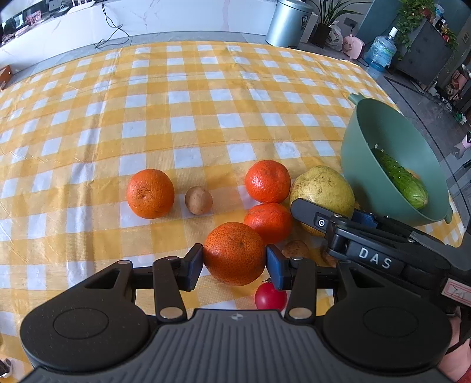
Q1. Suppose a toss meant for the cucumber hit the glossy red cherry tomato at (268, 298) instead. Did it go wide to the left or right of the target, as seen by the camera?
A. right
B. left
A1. B. left

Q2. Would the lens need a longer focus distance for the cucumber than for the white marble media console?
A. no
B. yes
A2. A. no

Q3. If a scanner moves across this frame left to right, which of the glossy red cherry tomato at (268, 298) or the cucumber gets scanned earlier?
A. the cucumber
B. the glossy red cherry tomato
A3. B. the glossy red cherry tomato

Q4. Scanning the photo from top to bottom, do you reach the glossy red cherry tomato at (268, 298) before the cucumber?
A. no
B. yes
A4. A. no

